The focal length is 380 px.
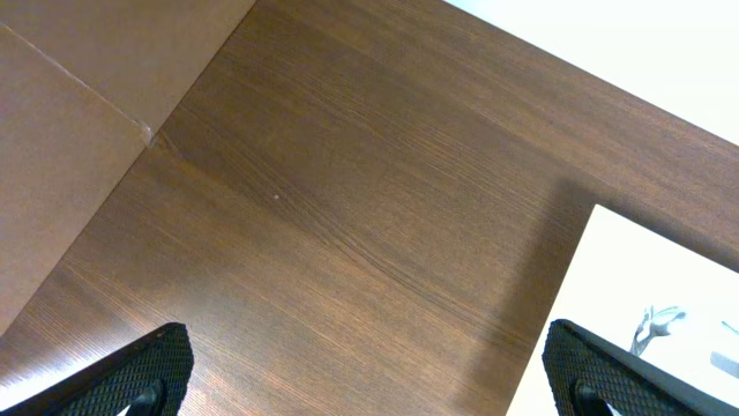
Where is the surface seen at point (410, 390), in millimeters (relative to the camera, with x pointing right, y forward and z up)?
(49, 464, -225)

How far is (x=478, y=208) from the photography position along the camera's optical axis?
1.698ft

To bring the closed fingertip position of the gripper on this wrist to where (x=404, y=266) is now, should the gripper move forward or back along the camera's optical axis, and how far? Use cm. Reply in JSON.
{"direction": "forward", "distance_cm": 40.3}

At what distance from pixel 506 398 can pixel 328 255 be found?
286 millimetres

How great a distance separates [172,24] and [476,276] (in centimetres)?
51.0

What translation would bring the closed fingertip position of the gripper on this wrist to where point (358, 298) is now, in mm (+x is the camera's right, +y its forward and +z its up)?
(-15, 394, -83)

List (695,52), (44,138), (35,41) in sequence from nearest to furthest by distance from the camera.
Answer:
(35,41)
(44,138)
(695,52)

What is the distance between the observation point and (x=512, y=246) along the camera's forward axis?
1.657 feet

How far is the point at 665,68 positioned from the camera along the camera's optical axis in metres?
0.499

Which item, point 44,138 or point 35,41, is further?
point 44,138

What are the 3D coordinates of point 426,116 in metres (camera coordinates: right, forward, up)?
(0.081, 0.549, 0.136)

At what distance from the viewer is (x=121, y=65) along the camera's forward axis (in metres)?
0.437

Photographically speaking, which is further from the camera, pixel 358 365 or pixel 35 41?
pixel 358 365

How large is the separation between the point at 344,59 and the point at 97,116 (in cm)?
33.4

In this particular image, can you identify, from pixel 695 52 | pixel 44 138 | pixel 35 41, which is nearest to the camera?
pixel 35 41

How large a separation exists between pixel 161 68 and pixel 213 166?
0.466 feet

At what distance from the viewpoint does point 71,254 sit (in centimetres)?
50.1

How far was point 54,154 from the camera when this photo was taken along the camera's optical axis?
417 millimetres

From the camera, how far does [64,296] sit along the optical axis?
489 mm

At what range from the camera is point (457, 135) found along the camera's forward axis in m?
0.542

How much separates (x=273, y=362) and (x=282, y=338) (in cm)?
3.1

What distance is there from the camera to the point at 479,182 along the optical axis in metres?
0.526

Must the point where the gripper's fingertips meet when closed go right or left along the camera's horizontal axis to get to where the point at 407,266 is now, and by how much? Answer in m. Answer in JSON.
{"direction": "right", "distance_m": 0.049}

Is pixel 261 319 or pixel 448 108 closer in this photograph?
pixel 261 319

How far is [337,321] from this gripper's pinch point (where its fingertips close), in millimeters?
405

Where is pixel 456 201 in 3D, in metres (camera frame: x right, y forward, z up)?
(0.119, 0.519, 0.010)

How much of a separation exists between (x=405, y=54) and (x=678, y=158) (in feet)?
1.391
